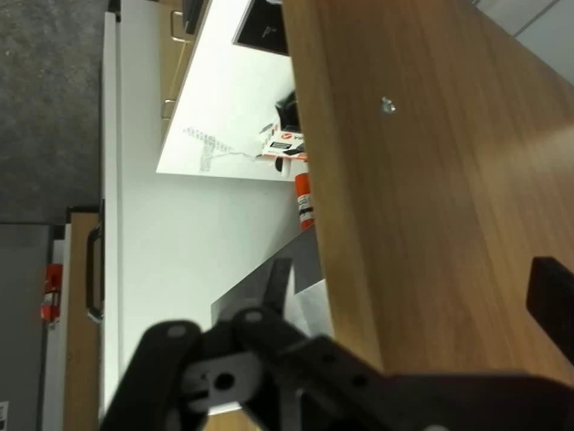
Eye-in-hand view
nearer the camera? the surface at (185, 230) or the surface at (32, 151)
the surface at (185, 230)
At what distance from the camera does the surface at (69, 78) appear in cm?
222 cm
The surface at (381, 30) — depth in cm?
22 cm
